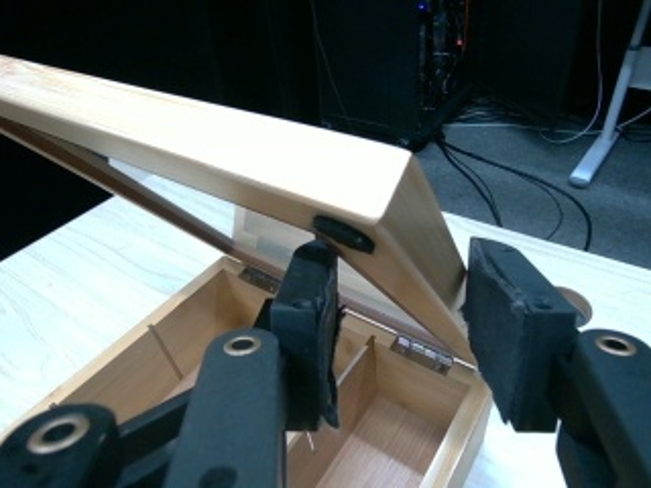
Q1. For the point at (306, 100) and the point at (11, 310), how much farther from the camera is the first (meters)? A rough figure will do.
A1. 1.3

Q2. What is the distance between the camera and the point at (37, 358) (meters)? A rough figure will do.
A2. 0.4

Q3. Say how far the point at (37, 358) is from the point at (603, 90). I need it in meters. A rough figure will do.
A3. 2.3

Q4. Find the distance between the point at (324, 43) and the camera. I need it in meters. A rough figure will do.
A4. 1.7

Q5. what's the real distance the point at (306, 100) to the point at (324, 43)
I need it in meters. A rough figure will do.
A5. 0.2

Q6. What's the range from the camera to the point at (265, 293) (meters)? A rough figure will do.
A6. 0.3

